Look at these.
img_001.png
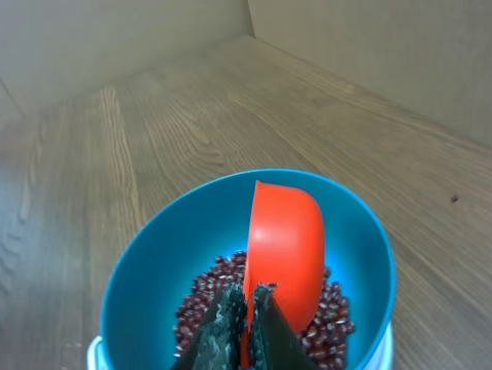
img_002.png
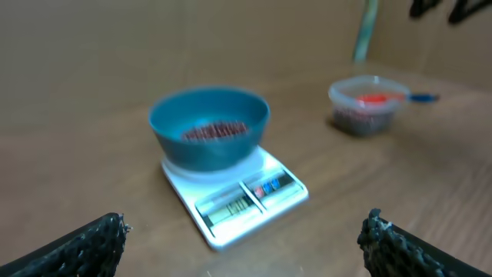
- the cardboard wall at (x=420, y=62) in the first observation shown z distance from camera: 39.8 centimeters
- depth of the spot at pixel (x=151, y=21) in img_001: 82.7 centimeters
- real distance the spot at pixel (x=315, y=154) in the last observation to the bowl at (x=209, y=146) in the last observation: 22.3 centimeters
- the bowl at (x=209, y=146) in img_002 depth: 28.9 centimeters
